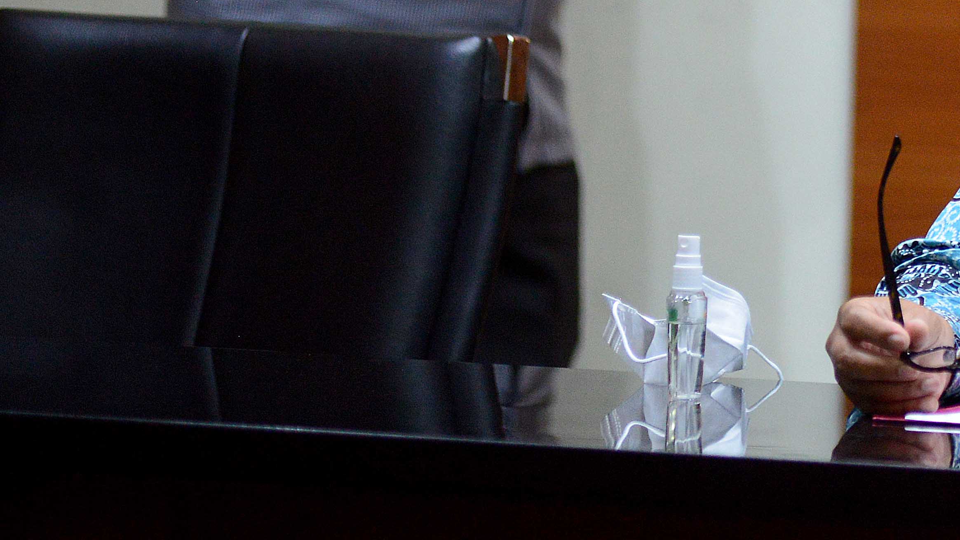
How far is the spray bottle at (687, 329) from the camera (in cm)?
710.0
